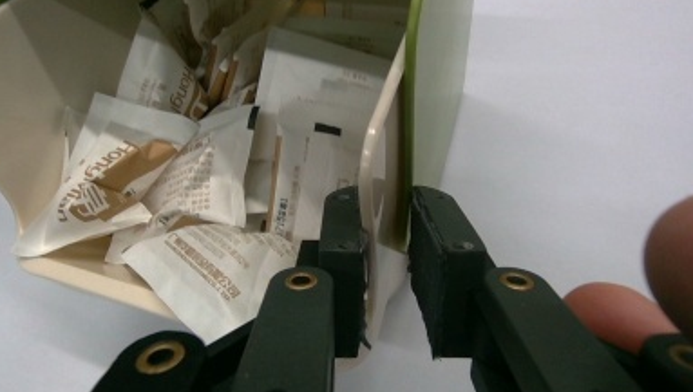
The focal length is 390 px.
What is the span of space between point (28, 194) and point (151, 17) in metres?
0.09

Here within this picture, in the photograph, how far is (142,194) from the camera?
0.440ft

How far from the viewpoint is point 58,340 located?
0.19 meters

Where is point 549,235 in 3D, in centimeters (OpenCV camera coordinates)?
(9.3, 1.8, 17.8)

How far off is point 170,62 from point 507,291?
0.15m

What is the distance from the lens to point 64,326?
0.19 metres

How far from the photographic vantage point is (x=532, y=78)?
0.24 metres

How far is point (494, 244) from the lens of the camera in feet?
0.59

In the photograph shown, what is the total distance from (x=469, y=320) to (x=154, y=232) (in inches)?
3.84

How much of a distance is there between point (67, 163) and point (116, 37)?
5.4 cm

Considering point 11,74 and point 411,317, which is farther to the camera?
point 411,317

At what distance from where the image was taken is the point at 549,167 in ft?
0.66

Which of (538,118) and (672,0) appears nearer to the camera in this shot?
(538,118)

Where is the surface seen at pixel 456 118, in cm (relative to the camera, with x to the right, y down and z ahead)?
(6.3, -4.4, 22.2)

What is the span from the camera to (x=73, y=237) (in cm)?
11.8

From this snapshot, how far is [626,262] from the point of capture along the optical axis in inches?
6.49

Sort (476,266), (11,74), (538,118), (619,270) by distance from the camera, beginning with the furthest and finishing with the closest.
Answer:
(538,118)
(619,270)
(11,74)
(476,266)

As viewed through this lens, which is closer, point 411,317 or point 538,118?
point 411,317

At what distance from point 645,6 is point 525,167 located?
6.80 inches

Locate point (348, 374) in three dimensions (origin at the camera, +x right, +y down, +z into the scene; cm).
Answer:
(0.1, 7.2, 15.7)

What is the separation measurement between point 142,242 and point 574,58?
0.855ft

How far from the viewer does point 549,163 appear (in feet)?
0.66

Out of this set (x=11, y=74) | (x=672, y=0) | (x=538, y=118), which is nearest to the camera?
(x=11, y=74)
